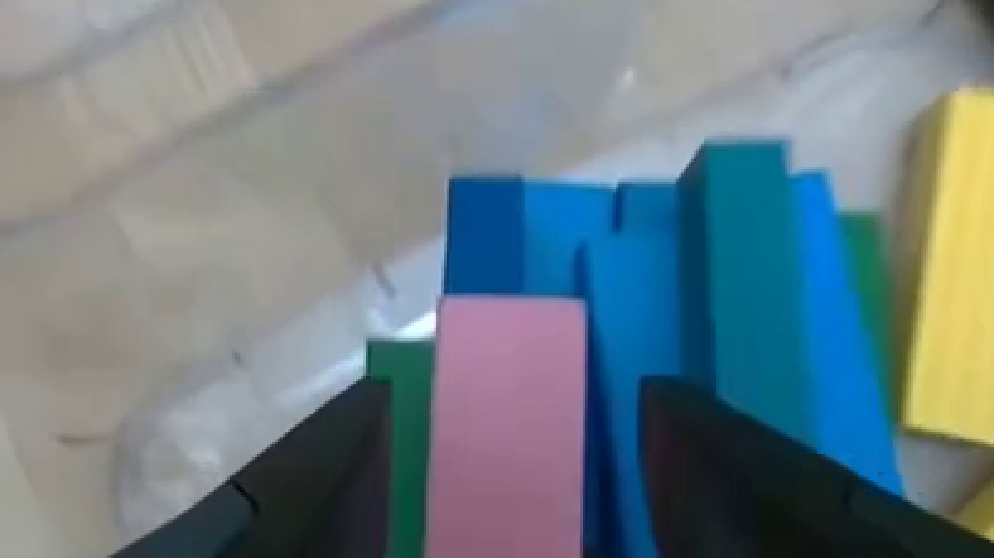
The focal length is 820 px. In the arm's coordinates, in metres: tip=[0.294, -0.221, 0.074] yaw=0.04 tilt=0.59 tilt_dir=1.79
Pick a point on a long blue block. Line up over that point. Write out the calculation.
Long blue block: pixel (740, 215)
Going straight down, the gripper lands at: (529, 423)
Error right in the image ~ 0.035 m
Error up in the image ~ 0.031 m
Image right, in the arm's axes = (cos(yaw), sin(yaw)) = (cos(0.04), sin(0.04)) = (0.999, 0.040)
Image up, in the arm's axes = (-sin(yaw), cos(yaw)) = (-0.040, 0.999)
Move = error right * image right + error up * image up = 0.035 * (0.999, 0.040) + 0.031 * (-0.040, 0.999) = (0.034, 0.032) m
Goal = tip + move = (0.294, -0.221) + (0.034, 0.032) = (0.328, -0.189) m
Distance to move = sqrt(0.034**2 + 0.032**2) = 0.047 m
Lined up to begin with (within 0.02 m)? 0.047 >= 0.02, so no
